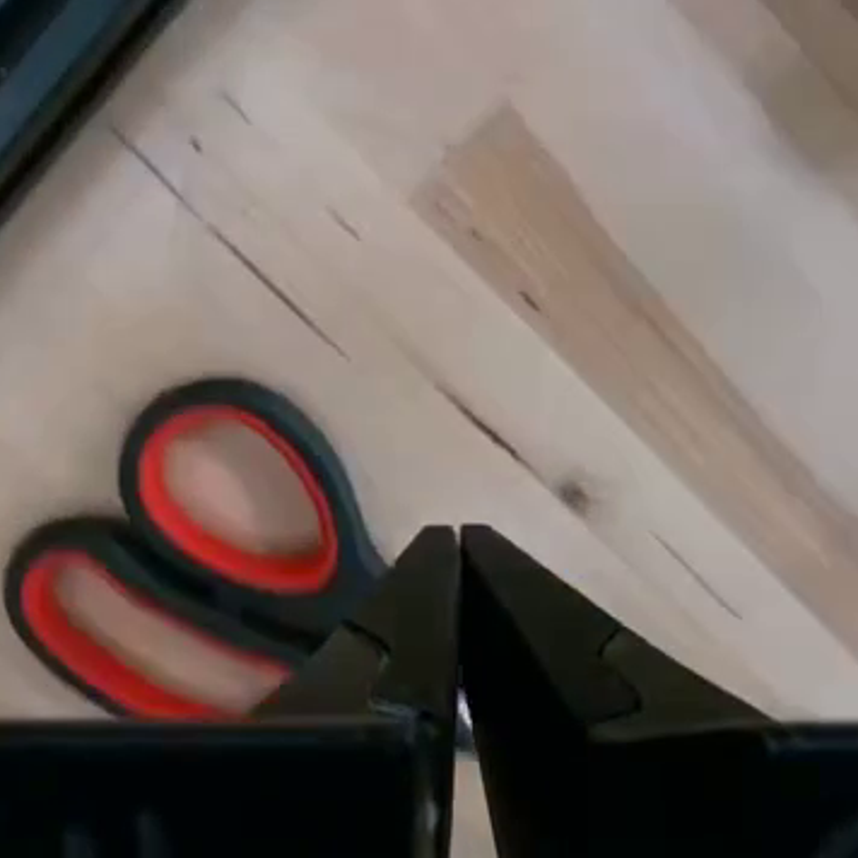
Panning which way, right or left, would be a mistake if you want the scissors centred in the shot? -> right
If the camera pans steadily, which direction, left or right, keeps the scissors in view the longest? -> left
